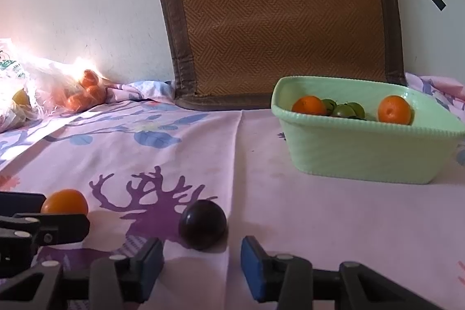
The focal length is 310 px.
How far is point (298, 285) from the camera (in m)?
0.074
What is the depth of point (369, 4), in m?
0.368
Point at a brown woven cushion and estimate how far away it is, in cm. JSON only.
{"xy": [283, 7], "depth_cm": 40.7}
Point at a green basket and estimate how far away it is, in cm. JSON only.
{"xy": [367, 151], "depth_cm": 20.0}
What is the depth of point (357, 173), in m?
0.216
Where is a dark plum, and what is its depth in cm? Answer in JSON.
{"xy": [203, 225], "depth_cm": 16.5}
